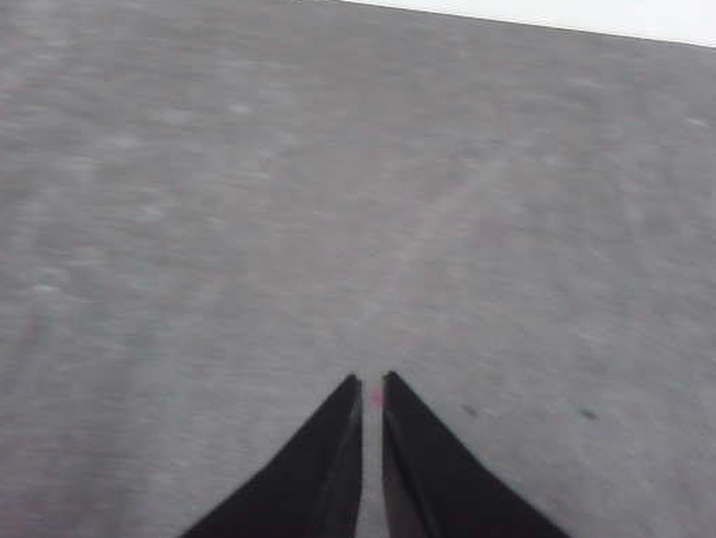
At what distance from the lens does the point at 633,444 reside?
260mm

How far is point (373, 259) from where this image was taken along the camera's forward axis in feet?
1.084

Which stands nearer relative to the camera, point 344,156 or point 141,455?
point 141,455

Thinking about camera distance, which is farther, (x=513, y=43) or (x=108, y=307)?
(x=513, y=43)

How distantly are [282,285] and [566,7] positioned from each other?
51.0cm

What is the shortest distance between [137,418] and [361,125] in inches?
10.71

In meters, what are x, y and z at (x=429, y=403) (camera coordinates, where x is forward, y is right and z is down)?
(0.263, 0.030, 0.056)

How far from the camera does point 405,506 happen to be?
9.4 centimetres

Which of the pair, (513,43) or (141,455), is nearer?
(141,455)

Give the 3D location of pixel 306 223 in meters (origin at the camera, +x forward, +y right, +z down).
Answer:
(0.346, -0.029, -0.025)

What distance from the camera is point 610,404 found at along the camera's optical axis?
274 millimetres

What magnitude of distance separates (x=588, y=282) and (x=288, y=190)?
0.178 meters

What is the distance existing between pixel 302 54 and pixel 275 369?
346mm

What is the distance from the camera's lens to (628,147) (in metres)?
0.469

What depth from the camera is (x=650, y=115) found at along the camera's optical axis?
0.522m

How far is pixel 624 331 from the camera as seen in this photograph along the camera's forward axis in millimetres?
312

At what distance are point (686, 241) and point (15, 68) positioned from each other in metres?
0.463

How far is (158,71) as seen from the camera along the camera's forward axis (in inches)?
18.33

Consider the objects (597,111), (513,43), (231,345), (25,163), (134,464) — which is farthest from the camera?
(513,43)

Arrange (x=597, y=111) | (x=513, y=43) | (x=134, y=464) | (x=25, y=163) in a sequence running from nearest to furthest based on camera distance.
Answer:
(x=134, y=464) < (x=25, y=163) < (x=597, y=111) < (x=513, y=43)

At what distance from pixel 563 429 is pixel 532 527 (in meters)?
0.203

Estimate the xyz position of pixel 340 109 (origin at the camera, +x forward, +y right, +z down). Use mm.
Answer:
(458, -13, -118)

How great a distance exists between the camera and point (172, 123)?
0.411m
